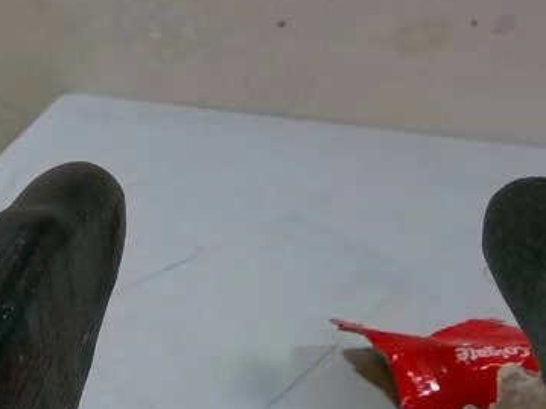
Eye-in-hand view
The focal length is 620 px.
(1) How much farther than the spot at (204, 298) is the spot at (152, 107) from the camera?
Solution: Around 17.6 in
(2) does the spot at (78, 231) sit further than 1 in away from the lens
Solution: Yes
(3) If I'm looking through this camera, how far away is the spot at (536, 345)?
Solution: Around 3.6 in
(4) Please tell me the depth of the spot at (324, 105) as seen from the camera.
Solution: Around 33.0 in
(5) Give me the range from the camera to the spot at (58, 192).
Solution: Around 3.4 in
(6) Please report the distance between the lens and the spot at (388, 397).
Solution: Around 11.6 in
